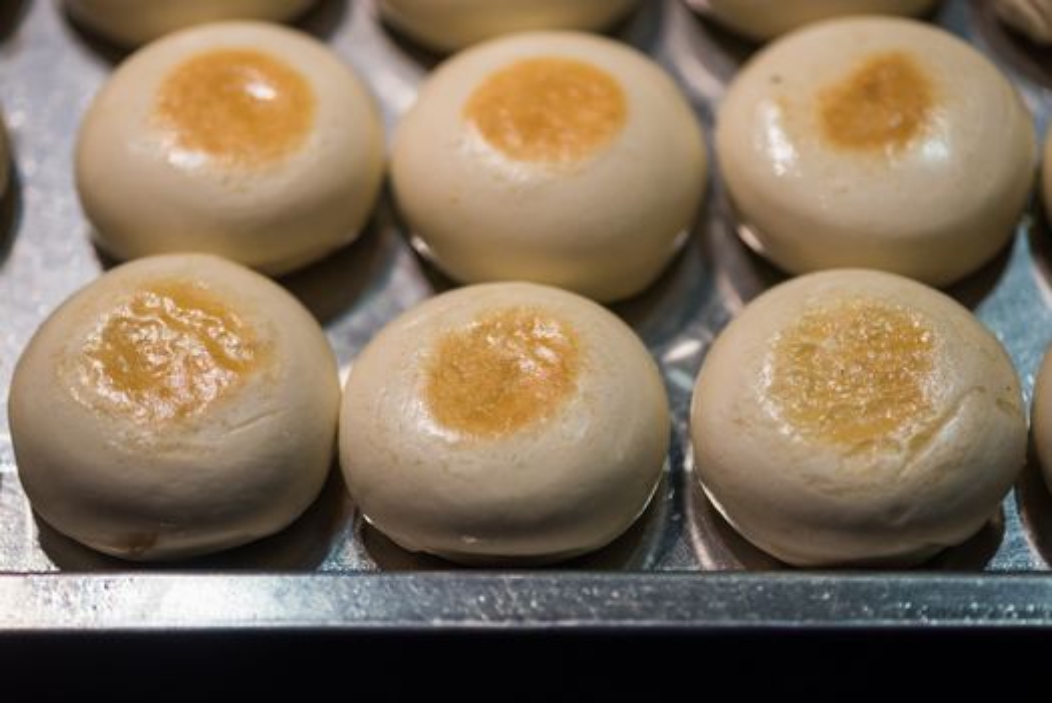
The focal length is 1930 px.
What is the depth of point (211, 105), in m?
0.450
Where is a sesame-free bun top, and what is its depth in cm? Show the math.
Pixel: (856, 422)
Endpoints: (691, 414), (1024, 426)
Apparent size = √((1024 - 691)² + (426 - 414)²) = 333 px
Actual size ≈ 7.0 cm
Distance from the camera = focal length × actual size / apparent size = 1930 × 7.0 / 333 = 40.6 cm
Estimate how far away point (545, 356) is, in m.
0.410
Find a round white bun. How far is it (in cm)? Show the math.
Pixel: (173, 408)
Endpoints: (17, 452), (334, 364)
Apparent size = √((334 - 17)² + (452 - 364)²) = 329 px
Actual size ≈ 6.9 cm
Distance from the camera = focal length × actual size / apparent size = 1930 × 6.9 / 329 = 40.5 cm
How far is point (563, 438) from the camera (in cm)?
39.9
